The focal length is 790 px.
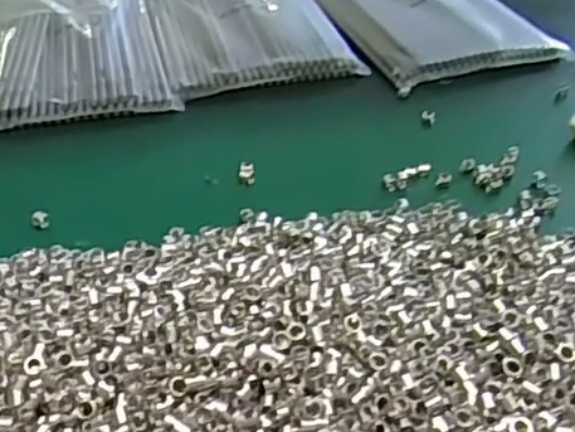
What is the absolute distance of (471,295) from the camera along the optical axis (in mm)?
477

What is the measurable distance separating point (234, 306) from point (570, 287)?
0.204 m

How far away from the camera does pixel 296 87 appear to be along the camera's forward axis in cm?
74.8

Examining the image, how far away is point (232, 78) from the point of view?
0.742m

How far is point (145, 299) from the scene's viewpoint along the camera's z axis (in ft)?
1.528

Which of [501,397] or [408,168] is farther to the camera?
[408,168]

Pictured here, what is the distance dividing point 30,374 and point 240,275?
5.10 inches

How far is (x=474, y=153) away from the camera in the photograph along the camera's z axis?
63.1 cm

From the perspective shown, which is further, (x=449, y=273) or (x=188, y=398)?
(x=449, y=273)

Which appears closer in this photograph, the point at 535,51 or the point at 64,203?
the point at 64,203

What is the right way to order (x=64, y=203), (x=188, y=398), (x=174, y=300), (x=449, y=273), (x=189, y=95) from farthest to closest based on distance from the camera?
1. (x=189, y=95)
2. (x=64, y=203)
3. (x=449, y=273)
4. (x=174, y=300)
5. (x=188, y=398)

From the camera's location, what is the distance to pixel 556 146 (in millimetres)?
643

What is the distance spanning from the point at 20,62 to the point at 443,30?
419mm

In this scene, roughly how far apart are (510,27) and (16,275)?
1.812 ft

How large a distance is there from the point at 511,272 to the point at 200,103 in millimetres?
345

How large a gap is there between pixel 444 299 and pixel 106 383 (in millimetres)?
203

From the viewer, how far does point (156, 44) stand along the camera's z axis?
0.788 m

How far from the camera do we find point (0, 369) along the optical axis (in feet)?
1.417

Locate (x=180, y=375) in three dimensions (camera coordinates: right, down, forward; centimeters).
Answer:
(-5.6, 8.3, 41.0)

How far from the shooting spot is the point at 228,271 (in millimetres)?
469

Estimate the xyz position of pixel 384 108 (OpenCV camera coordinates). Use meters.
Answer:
(0.088, -0.097, 0.715)

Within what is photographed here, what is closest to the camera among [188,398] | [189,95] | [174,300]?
[188,398]

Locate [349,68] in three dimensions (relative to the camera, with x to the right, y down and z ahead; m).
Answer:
(0.060, -0.142, 0.765)
